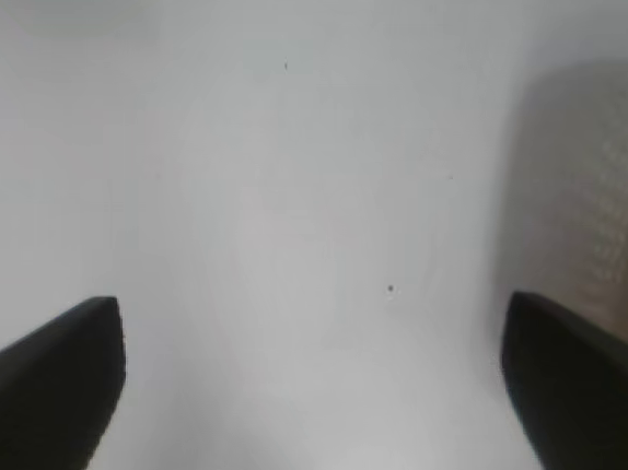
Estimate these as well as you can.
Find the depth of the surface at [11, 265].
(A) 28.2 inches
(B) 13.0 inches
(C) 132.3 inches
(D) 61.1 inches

B

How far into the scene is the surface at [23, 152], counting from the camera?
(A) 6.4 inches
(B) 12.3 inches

B

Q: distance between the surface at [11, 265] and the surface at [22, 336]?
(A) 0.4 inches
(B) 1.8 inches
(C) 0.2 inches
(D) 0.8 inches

B

